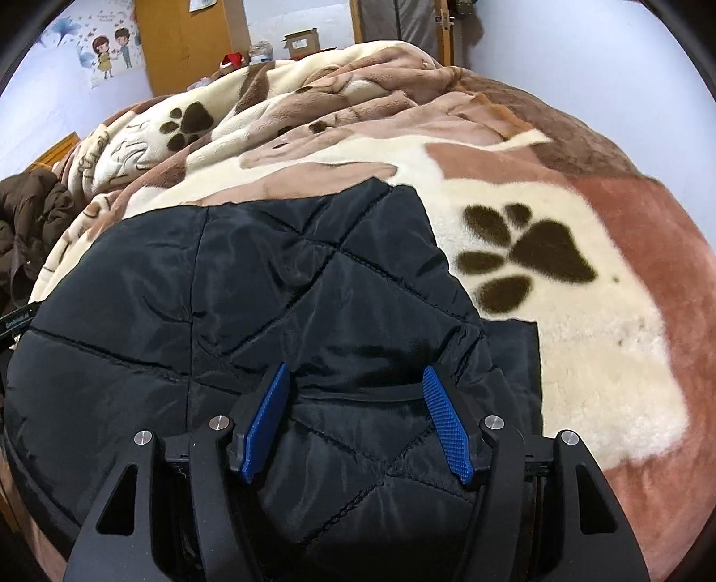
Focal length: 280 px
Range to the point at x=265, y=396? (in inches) Maybe 3.5 inches.
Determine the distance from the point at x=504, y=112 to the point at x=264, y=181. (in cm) My estimate is 42.9 centimeters.
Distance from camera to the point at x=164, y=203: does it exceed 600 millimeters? No.
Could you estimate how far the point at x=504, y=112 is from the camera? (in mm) 354 millimeters.
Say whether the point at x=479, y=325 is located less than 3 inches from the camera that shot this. No.
